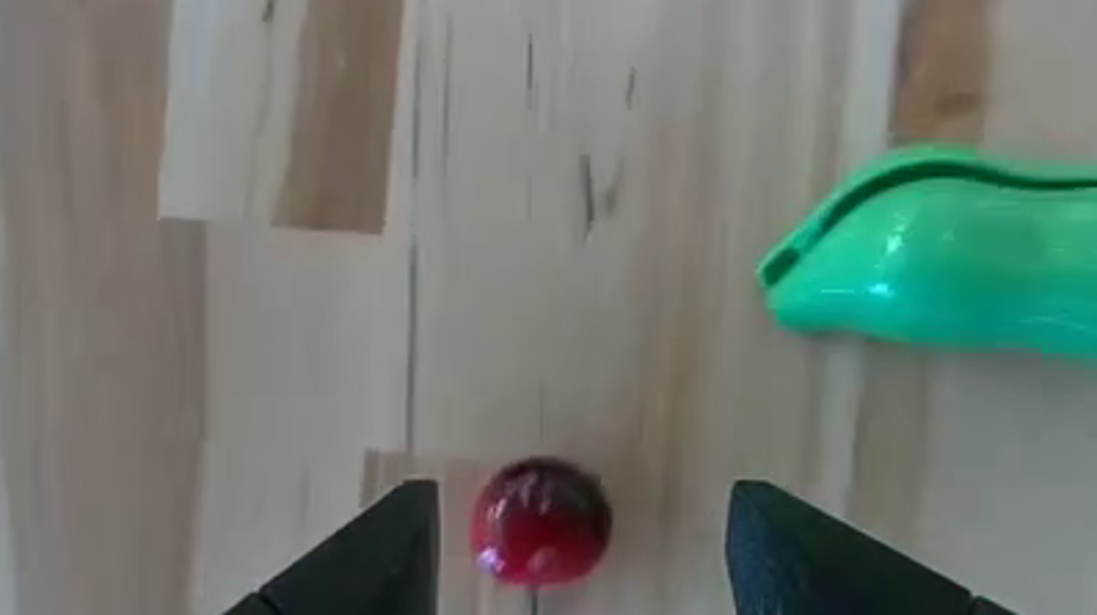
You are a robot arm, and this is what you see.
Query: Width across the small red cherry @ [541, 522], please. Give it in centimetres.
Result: 2.5cm.
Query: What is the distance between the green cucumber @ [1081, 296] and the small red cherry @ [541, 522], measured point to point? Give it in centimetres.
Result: 9.0cm.
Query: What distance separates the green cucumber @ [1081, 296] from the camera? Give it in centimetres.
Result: 13.2cm.
